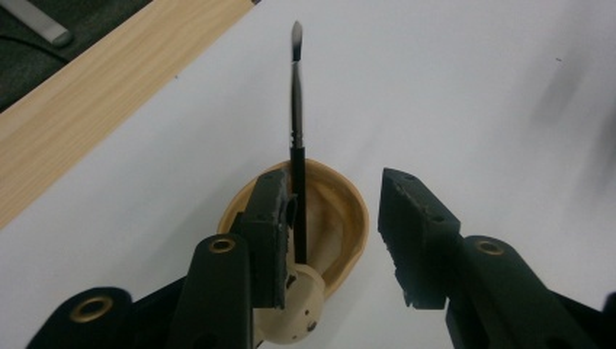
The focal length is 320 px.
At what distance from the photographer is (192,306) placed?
0.05 m

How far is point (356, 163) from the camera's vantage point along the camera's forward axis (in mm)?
251

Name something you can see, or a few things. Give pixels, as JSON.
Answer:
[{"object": "brush", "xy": [297, 138]}]

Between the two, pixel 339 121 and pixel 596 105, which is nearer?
pixel 339 121

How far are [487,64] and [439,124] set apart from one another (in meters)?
0.09

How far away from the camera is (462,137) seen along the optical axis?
0.27 metres

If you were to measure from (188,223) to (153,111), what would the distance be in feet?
0.33

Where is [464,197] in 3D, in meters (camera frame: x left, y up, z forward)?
(-0.123, -0.018, 0.248)

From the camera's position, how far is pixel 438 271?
7.7 centimetres

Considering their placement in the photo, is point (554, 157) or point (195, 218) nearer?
point (195, 218)

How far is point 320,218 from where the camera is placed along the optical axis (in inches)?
8.97

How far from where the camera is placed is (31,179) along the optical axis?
242mm

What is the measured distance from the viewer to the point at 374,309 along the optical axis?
0.705 ft

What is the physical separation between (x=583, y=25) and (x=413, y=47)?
187 mm

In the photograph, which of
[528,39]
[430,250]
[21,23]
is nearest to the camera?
[430,250]

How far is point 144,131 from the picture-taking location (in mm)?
247

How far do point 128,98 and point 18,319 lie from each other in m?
0.18

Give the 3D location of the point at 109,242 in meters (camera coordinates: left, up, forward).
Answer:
(0.137, -0.046, 0.216)
